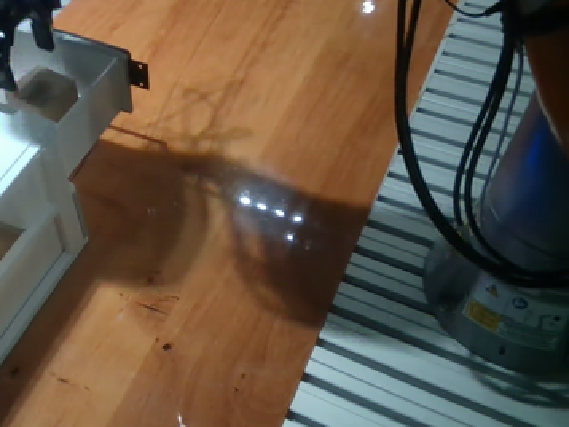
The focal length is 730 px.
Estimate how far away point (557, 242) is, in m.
0.657
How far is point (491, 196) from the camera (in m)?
0.700
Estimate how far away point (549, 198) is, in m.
0.662
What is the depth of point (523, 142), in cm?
68.4
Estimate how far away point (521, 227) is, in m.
0.672
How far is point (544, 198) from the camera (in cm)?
66.4
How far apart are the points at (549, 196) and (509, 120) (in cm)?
8.6
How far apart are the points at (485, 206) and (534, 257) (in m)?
0.065
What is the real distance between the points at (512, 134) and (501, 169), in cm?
3.5
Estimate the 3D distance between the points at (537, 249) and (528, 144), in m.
0.097
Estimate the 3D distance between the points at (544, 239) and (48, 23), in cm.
56.4
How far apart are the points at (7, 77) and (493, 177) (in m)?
0.512
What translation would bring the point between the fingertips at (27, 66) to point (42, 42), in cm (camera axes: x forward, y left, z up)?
1.3, -1.3, 3.0
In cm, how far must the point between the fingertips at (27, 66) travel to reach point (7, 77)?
4.7
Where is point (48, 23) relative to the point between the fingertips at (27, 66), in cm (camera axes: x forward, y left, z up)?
-0.3, -2.4, 4.9
